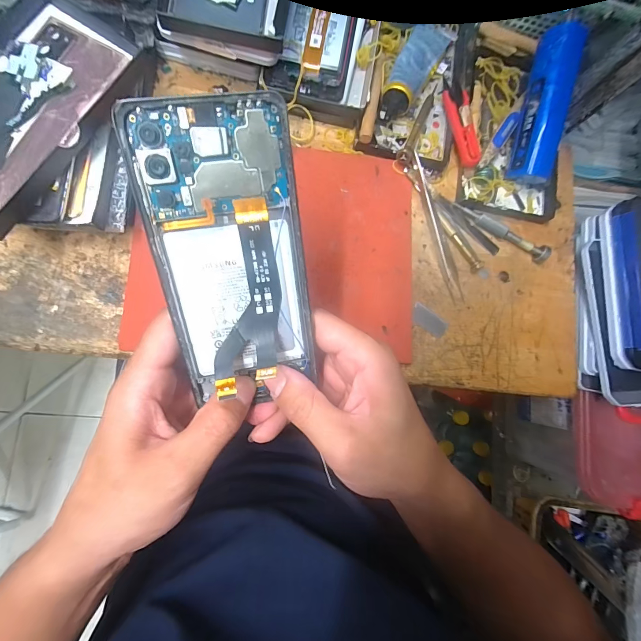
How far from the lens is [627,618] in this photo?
0.379 meters

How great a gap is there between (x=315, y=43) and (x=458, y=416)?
693 mm

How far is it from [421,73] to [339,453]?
0.371m

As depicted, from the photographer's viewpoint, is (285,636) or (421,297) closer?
(285,636)

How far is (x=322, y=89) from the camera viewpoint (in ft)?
0.997

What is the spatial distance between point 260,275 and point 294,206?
0.040m

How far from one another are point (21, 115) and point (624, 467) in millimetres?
651

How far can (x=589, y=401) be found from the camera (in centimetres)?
36.6

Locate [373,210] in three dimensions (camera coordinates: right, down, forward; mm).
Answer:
(52, -107, 328)

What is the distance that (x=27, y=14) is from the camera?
25.6cm

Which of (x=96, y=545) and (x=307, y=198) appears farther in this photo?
(x=307, y=198)

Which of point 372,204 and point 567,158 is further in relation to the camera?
point 567,158

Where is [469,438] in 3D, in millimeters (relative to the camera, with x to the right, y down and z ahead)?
(351, 278, 789)

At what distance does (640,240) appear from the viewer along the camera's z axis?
0.328 m

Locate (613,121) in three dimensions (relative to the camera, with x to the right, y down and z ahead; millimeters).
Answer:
(414, -281, 474)

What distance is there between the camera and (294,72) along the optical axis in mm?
299

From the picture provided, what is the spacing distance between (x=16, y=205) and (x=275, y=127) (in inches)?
8.25

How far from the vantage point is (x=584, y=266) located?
35.9 centimetres

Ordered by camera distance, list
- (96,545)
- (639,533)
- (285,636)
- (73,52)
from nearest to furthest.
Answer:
(96,545) → (285,636) → (73,52) → (639,533)

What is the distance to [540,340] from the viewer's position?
341 mm

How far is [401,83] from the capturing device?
0.316 m

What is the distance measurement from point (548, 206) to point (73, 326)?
0.466m

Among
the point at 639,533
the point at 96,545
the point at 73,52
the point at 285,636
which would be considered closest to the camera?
the point at 96,545
